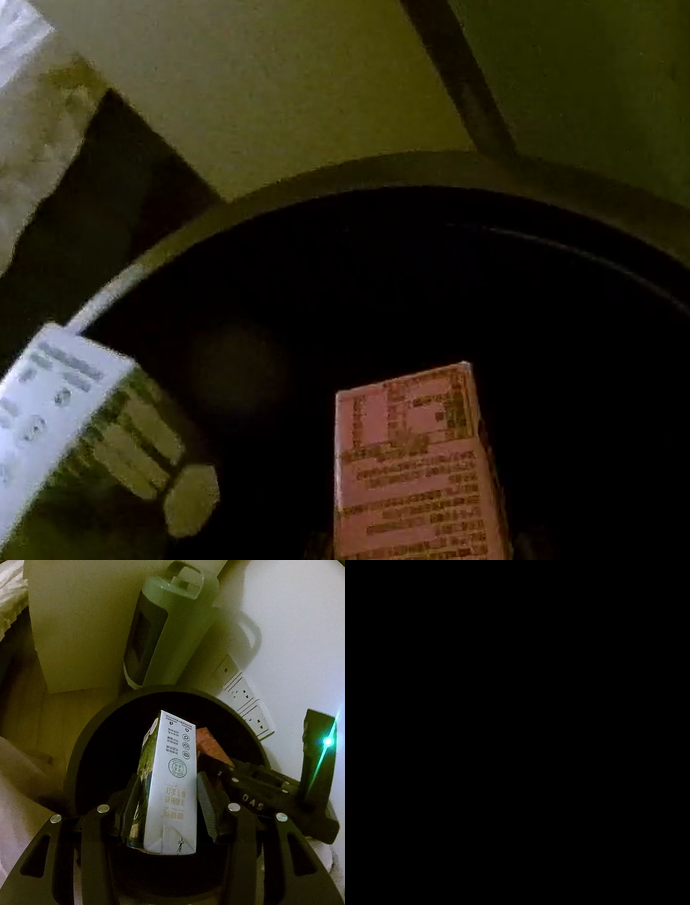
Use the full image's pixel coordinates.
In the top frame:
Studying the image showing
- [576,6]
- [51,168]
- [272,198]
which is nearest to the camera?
[272,198]

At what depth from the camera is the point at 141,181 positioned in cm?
99.6

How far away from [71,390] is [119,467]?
2.0 cm

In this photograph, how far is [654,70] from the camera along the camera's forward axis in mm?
344

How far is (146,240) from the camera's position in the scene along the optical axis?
0.987m

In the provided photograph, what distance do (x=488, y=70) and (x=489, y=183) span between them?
0.780 ft

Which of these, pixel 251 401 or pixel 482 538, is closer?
pixel 482 538

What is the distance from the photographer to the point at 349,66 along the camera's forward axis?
573mm

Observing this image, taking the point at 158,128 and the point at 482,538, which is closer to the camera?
the point at 482,538

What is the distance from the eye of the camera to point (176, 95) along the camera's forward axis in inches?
24.16

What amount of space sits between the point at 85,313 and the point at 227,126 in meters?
0.488

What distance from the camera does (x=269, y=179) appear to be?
0.710 meters

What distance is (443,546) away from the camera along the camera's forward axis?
3.81 inches

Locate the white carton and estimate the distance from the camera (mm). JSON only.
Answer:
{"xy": [56, 499], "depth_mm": 111}

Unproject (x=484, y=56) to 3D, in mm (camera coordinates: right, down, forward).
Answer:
(77, -134, 339)

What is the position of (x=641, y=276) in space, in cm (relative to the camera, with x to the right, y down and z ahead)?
(6.1, -0.3, 11.8)

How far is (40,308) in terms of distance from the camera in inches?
29.70

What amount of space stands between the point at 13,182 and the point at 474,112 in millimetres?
622
